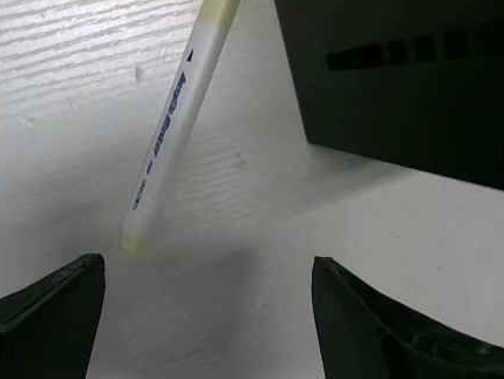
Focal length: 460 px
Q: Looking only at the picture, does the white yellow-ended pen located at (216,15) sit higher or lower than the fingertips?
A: higher
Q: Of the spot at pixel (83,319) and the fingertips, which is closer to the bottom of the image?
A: the spot at pixel (83,319)
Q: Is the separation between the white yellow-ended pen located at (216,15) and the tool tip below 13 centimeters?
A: yep
